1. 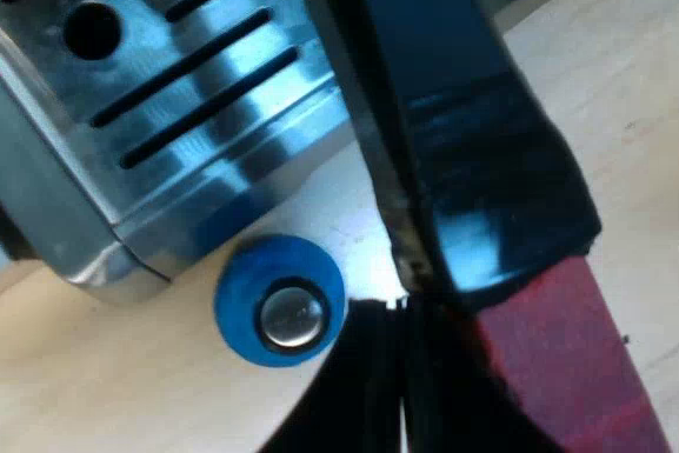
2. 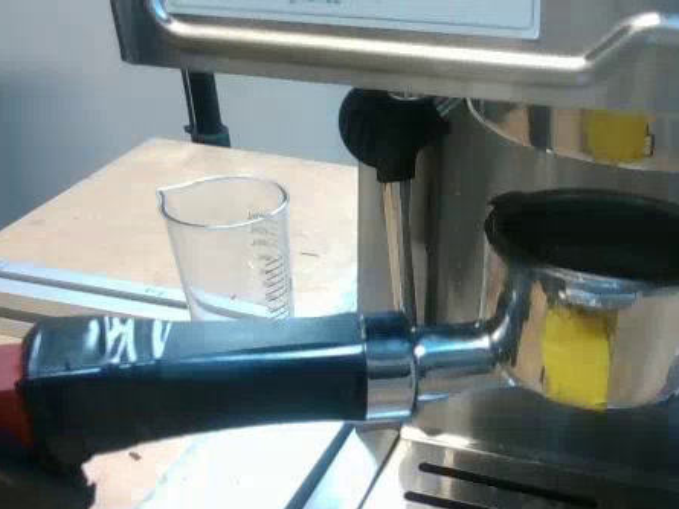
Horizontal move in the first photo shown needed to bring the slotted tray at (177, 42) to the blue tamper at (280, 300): right.
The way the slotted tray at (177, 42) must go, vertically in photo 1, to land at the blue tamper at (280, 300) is down.
